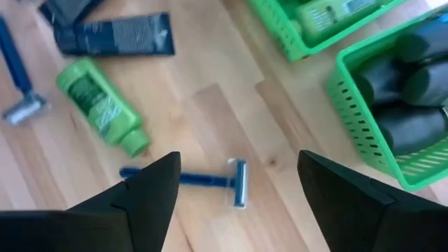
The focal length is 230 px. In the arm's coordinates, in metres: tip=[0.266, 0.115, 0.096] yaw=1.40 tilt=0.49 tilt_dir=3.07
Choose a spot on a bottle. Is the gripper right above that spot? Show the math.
Bottle: at (101, 105)
Going straight down, the gripper lands at: (240, 159)
Error right in the image ≈ -0.118 m
Error up in the image ≈ 0.046 m
Image right, in the arm's axes = (cos(yaw), sin(yaw)) = (cos(1.40), sin(1.40)) = (0.170, 0.985)
Image up, in the arm's axes = (-sin(yaw), cos(yaw)) = (-0.985, 0.170)
Move = error right * image right + error up * image up = -0.118 * (0.170, 0.985) + 0.046 * (-0.985, 0.170) = (-0.065, -0.108) m
New position = tip + move = (0.266, 0.115) + (-0.065, -0.108) = (0.201, 0.007) m
Distance to move = sqrt((-0.065)^2 + (-0.108)^2) = 0.126 m
Lined up (within 0.02 m)? 0.126 >= 0.02, so no
